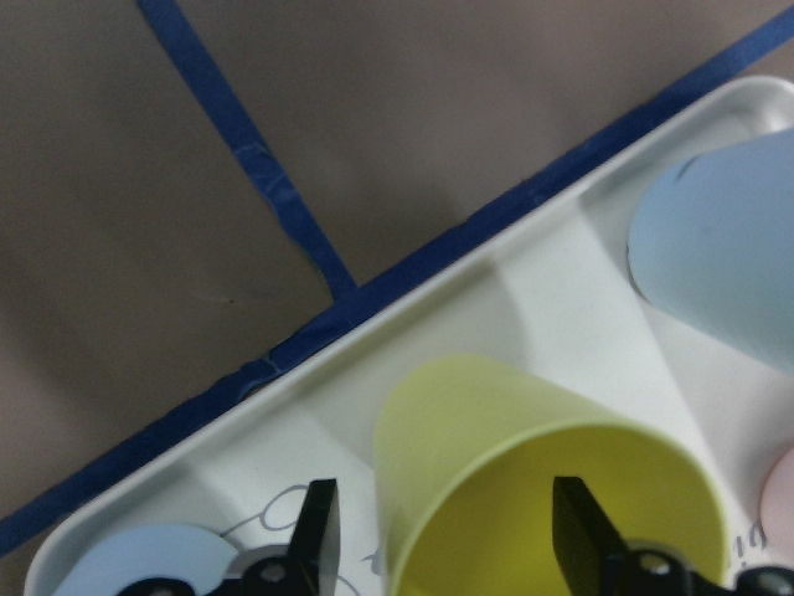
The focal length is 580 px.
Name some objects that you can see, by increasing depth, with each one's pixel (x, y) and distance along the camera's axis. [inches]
- blue cup: [711, 243], 6.5 in
- white tray: [551, 296], 8.0 in

